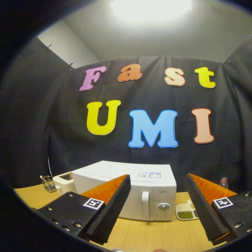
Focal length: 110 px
The small white dish at (185, 212) sits 11.9 in from the camera.
The distance between the lens and the bottle at (223, 183) is 10.0 in.
The depth at the white microwave at (142, 189) is 11.4 in.
The round knob at (163, 206) is at a depth of 10.2 in.
The depth of the spot at pixel (225, 166) is 20.1 in.
The real-world distance between the round knob at (163, 206) and the bottle at (223, 183) is approximately 9.8 in.
The segment joining the white microwave at (142, 189) and the small white dish at (185, 212) has a length of 11.0 in.
